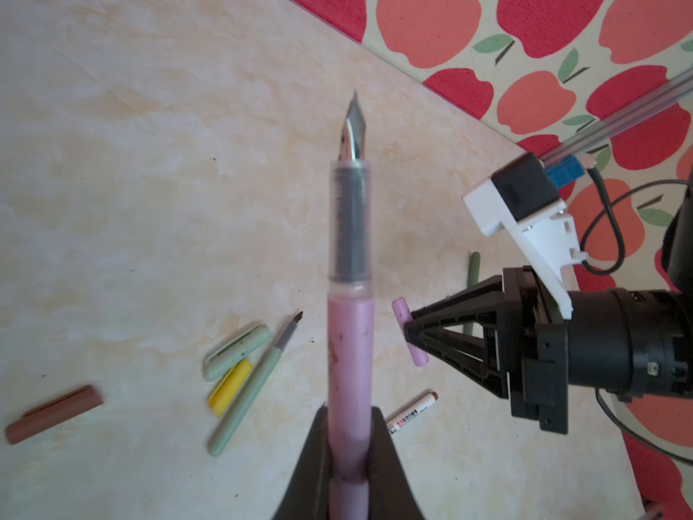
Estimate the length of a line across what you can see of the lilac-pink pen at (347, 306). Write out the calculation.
True size ≈ 1.1 cm
Edges: (328, 306), (374, 306)
Apparent size = 374 − 328 = 46 px
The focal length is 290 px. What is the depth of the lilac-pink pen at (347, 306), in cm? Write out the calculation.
Depth = focal length × true size / apparent size = 290 × 1.1 / 46 = 6.9 cm
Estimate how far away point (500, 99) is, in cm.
64.1
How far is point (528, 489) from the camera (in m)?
0.380
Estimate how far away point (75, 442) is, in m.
0.183
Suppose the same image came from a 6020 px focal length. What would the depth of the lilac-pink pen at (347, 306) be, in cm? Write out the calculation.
Depth = focal length × true size / apparent size = 6020 × 1.1 / 46 = 144.0 cm
